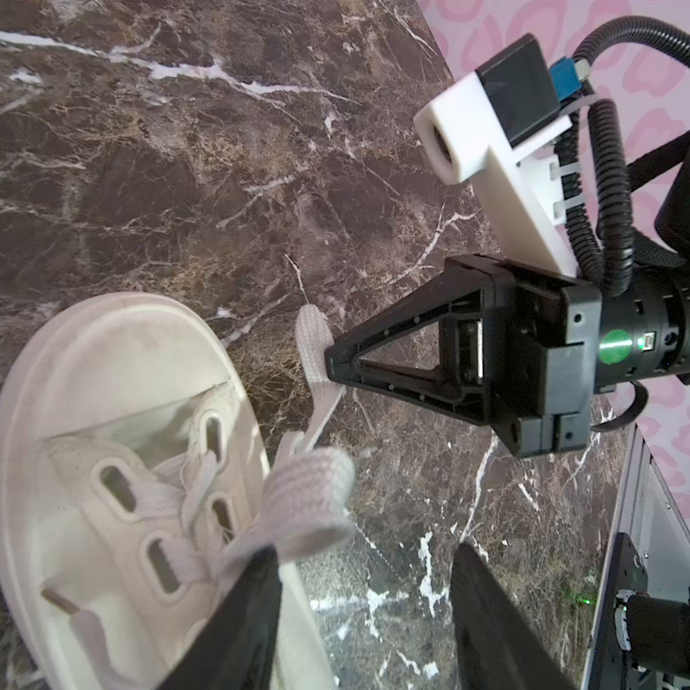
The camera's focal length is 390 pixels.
[request] Given the gripper's current pointing direction, how far ahead of the fingertips is the sneaker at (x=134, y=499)?
[reply] 0.040 meters
[request] is the sneaker more right than the gripper fingers
(Y/N)
[reply] N
